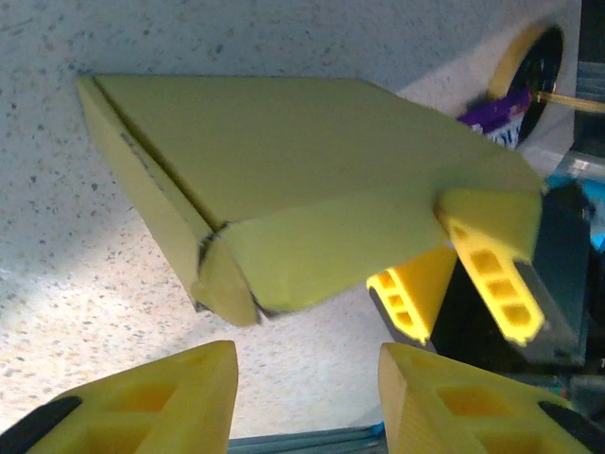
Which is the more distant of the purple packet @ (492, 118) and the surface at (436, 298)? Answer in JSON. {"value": "purple packet @ (492, 118)"}
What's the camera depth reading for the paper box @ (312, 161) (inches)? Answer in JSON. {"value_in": 5.7}
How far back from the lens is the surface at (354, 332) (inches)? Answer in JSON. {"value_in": 19.1}
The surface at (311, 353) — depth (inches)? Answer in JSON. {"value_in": 17.2}
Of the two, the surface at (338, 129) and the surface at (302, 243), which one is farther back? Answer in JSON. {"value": "surface at (338, 129)"}
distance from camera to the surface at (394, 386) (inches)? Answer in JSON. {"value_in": 3.1}
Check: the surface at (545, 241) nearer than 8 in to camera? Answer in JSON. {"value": true}
